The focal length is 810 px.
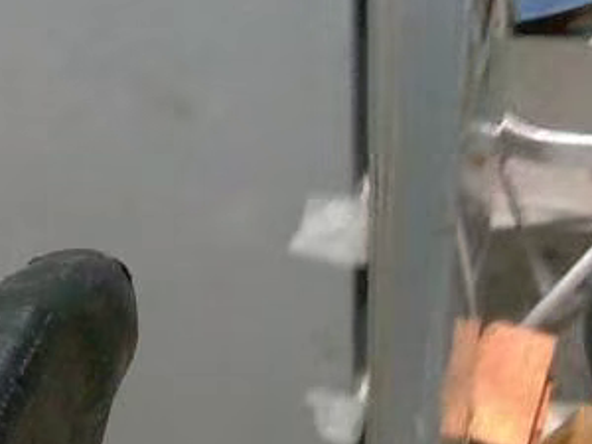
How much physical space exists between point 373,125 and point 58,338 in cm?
27.2

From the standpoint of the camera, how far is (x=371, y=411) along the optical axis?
43.4 centimetres

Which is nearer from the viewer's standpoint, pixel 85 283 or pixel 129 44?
pixel 85 283

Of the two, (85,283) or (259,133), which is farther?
(259,133)

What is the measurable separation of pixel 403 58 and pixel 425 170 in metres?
0.051

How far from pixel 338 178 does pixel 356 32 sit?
69 millimetres

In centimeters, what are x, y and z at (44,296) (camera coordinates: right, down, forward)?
(-2.4, 0.7, 7.7)

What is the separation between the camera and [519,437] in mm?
840

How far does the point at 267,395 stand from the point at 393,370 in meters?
0.082

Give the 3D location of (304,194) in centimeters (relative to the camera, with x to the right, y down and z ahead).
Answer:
(0.4, -1.2, 36.5)

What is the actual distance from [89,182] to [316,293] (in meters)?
0.130

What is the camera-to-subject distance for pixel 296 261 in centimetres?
38.8

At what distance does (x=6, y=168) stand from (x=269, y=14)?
7.44 inches

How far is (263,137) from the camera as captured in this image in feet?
1.166

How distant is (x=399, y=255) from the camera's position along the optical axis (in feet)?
1.210

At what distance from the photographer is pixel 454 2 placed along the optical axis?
299 millimetres

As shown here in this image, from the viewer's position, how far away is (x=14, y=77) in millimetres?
392

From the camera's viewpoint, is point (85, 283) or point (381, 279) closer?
point (85, 283)

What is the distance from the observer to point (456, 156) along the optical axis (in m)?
0.336

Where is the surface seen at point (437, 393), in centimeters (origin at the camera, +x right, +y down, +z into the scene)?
(7.4, 9.1, 41.9)

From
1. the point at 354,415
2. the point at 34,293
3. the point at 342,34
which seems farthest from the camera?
the point at 354,415

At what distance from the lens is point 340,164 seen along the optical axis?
0.349 metres

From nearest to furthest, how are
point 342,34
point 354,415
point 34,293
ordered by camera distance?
point 34,293, point 342,34, point 354,415
